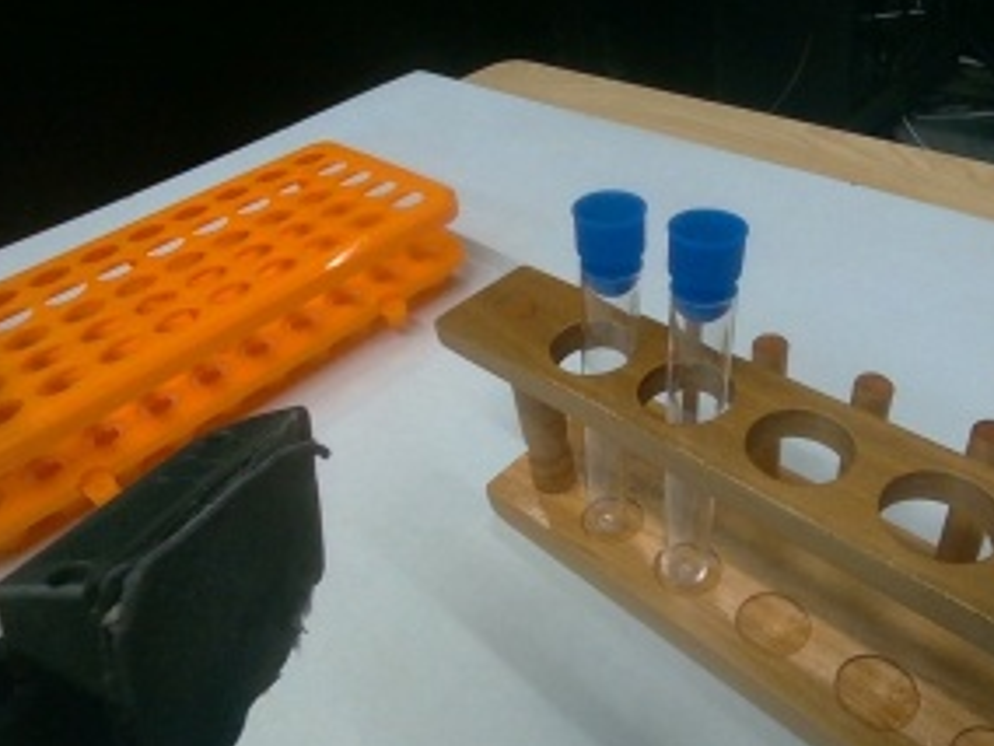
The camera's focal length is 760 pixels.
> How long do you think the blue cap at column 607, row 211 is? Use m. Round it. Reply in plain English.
Physically, the blue cap at column 607, row 211 is about 0.02 m in length.
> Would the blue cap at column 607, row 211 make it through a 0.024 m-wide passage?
yes
